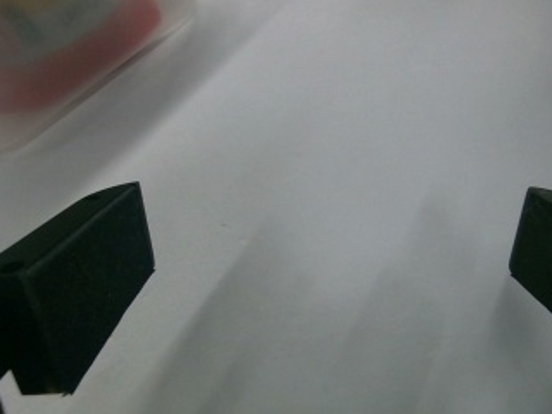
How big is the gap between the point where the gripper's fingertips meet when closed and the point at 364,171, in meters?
0.036

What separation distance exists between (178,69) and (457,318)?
0.156 meters

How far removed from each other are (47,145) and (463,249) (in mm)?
170

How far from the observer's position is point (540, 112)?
5.57 inches

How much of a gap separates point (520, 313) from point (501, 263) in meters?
0.016

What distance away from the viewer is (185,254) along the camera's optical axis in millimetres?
133

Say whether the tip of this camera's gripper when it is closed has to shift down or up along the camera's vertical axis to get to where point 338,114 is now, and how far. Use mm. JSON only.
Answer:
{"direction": "up", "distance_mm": 40}

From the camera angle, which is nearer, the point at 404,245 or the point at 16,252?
the point at 16,252

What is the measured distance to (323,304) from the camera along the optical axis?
0.118m

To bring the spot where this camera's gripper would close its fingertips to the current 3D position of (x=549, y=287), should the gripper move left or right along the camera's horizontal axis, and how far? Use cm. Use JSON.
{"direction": "right", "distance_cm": 3.6}

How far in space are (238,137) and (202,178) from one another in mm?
23

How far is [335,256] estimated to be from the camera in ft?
0.411

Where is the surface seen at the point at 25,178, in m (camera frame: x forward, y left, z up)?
(0.159, 0.101, 0.011)

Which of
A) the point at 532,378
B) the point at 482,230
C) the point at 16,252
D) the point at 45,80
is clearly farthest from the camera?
the point at 45,80

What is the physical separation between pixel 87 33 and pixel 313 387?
15.7cm

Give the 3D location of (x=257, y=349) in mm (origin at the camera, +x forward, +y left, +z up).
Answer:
(115, 5, -43)

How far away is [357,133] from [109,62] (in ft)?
0.375

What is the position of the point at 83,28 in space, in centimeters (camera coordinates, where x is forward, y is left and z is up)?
(15.3, 7.5, 7.0)

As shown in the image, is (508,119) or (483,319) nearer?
(483,319)

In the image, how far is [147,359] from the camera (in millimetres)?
118

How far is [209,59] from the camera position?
7.02 inches

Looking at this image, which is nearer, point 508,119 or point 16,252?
point 16,252

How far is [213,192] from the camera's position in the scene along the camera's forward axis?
0.144 meters

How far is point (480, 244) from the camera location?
0.120 meters

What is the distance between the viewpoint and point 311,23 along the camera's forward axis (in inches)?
7.16

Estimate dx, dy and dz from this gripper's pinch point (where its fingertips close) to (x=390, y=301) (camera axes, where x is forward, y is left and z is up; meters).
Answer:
(0.005, -0.018, -0.028)

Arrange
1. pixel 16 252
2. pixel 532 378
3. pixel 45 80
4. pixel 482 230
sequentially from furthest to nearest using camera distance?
pixel 45 80
pixel 482 230
pixel 532 378
pixel 16 252
